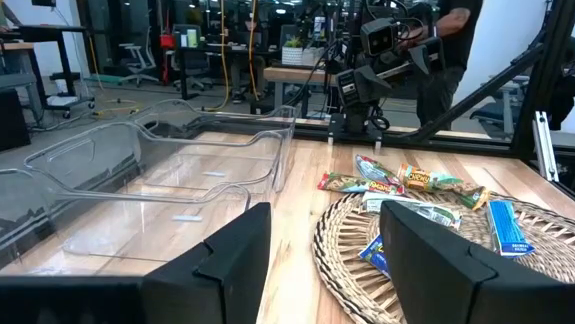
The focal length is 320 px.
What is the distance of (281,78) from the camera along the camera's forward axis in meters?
2.31

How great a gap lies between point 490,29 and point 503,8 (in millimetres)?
215

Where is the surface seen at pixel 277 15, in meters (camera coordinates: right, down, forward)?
(-0.109, -1.621, 3.572)

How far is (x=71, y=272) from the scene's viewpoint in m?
0.34

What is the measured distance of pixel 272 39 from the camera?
3648mm

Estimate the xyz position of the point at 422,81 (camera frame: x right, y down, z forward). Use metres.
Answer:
(0.239, -0.142, 0.562)

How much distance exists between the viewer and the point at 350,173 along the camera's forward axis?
23.22 inches

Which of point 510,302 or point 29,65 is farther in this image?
point 29,65

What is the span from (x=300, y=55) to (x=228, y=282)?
2499 millimetres

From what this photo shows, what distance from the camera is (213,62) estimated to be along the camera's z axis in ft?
13.32

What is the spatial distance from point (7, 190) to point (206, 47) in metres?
3.72

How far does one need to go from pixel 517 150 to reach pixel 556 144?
92 millimetres

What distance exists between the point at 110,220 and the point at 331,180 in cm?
32.7

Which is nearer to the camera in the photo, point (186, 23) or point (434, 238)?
point (434, 238)

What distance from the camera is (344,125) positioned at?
2.521 ft

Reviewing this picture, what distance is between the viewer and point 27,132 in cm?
292.8

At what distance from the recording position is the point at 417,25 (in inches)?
20.98

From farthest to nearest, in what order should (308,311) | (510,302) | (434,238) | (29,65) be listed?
1. (29,65)
2. (308,311)
3. (434,238)
4. (510,302)

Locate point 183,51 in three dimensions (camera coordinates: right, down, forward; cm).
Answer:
(-122.9, -130.9, 386.2)

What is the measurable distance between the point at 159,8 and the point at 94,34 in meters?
1.02

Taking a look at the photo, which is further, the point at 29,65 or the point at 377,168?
the point at 29,65

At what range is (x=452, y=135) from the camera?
76.8cm

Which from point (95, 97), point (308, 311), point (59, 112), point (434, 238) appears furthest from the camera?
point (95, 97)
